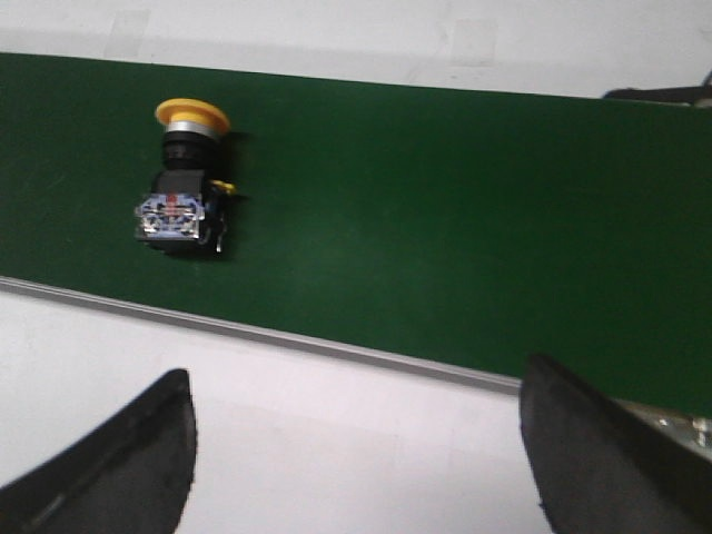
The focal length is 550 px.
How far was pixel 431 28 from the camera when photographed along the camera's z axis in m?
0.408

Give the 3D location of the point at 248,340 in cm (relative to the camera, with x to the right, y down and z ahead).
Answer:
(-6.6, 5.6, 35.1)

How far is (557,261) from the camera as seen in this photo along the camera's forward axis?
10.44 inches

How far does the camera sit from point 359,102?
0.312 metres

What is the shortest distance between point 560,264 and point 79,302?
12.05 inches

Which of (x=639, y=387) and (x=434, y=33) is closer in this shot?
(x=639, y=387)

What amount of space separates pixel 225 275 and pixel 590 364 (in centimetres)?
18.3

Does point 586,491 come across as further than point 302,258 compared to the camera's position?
No

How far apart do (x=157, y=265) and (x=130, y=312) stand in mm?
89

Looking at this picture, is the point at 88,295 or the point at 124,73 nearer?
the point at 88,295

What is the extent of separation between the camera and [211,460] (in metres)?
0.328

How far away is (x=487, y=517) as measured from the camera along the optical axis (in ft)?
0.971

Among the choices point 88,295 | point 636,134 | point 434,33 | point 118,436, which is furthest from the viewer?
point 434,33

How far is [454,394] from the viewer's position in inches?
12.60

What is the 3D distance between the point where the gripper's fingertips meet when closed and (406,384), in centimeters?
21.6

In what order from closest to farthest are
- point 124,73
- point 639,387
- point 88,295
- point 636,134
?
point 639,387 → point 636,134 → point 88,295 → point 124,73

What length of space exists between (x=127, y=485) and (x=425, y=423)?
25.4 cm

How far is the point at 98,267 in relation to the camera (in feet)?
0.995

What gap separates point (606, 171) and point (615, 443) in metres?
0.227

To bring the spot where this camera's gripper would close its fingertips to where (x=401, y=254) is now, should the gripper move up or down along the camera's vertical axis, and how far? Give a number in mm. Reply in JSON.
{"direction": "up", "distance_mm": 32}

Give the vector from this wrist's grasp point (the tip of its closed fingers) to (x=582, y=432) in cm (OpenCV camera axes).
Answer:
(3.4, -0.4, -2.9)

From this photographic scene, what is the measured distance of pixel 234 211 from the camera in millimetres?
302

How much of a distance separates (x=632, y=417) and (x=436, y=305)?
0.589ft

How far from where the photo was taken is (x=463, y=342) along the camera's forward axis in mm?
259

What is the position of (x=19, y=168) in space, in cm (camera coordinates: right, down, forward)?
(-20.2, -5.2, 33.5)

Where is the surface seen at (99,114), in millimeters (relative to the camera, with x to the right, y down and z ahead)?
(-155, -86, 339)

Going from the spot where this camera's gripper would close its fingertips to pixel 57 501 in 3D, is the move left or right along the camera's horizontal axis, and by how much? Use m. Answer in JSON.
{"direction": "left", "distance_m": 0.040}
